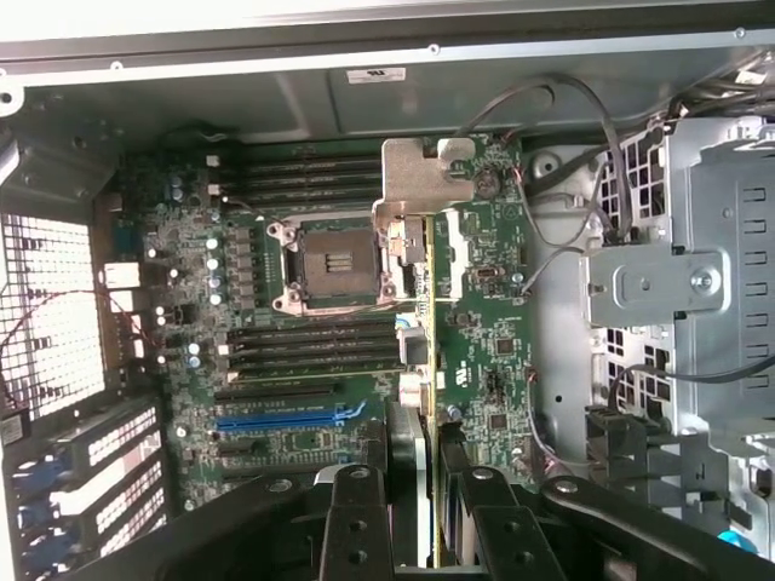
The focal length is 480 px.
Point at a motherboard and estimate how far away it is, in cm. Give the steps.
Location: (288, 308)
Endpoints: (150, 330), (524, 303)
Size in pixels = √((524 - 150)² + (330 - 303)²) = 375 px
Physical size ≈ 28.2 cm
Depth = focal length × physical size / size in pixels = 480 × 28.2 / 375 = 36.1 cm
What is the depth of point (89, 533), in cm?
26.2
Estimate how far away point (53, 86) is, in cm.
20.7
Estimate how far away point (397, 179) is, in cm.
13.1
